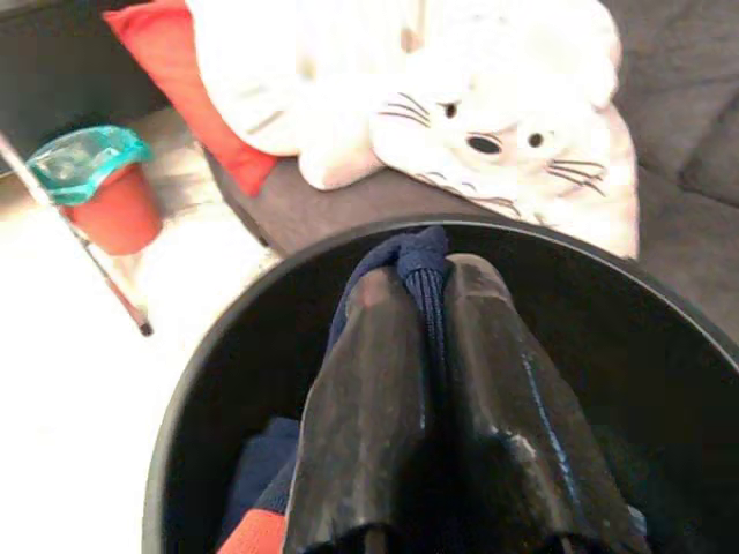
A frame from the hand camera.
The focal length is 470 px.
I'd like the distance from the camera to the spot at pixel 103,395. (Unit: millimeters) ~1038 mm
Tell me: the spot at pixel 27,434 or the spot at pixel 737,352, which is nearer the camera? the spot at pixel 737,352
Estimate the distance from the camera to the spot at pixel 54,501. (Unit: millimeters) ~903 mm
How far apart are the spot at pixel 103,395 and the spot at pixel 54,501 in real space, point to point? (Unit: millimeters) ~218 mm
